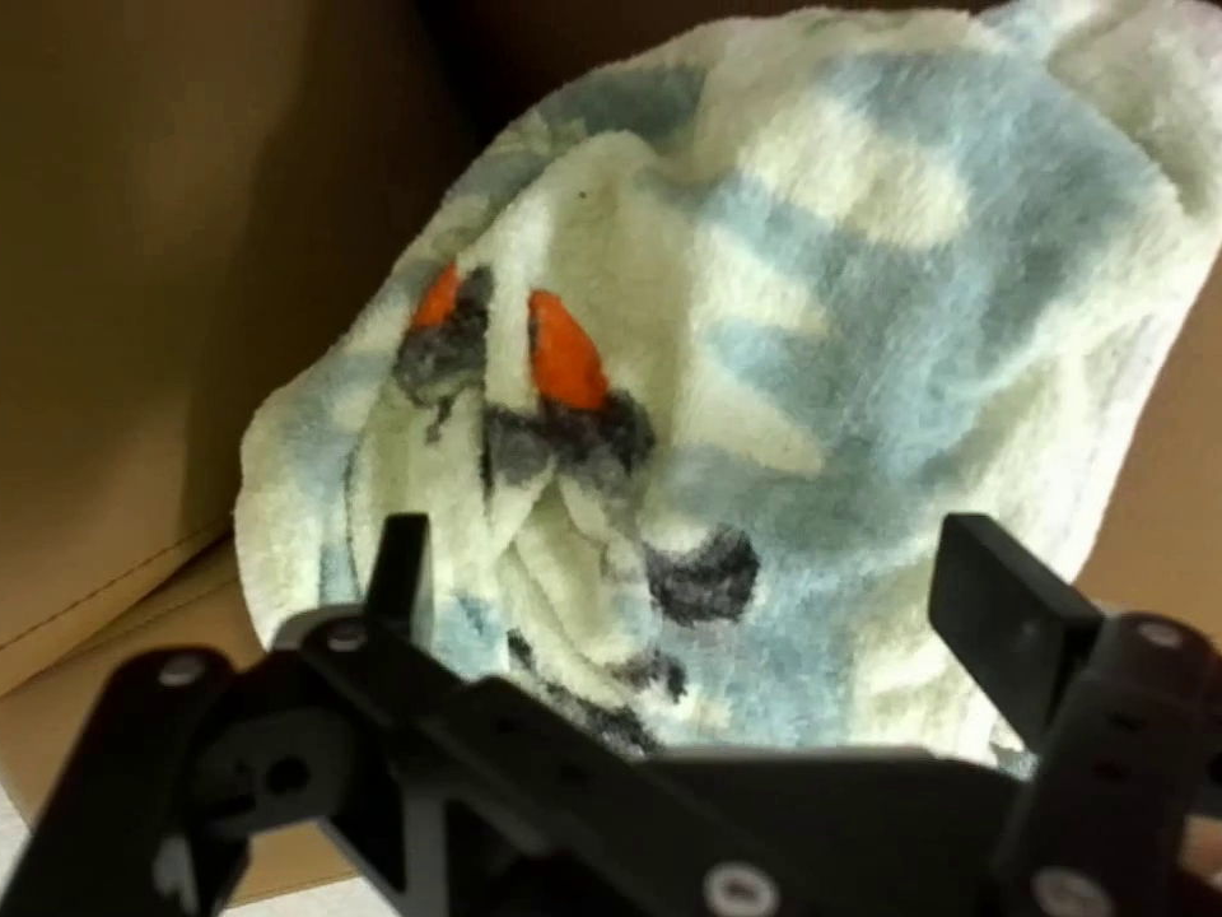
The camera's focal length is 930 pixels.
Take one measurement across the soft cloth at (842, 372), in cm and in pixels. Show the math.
True size ~ 16.3 cm
Opposite edges: (330, 347), (1153, 388)
Apparent size = sqrt((1153 - 330)**2 + (388 - 347)**2) = 824 px
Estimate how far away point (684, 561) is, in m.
0.190
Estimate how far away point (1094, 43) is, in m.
0.161
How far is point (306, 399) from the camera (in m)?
0.217
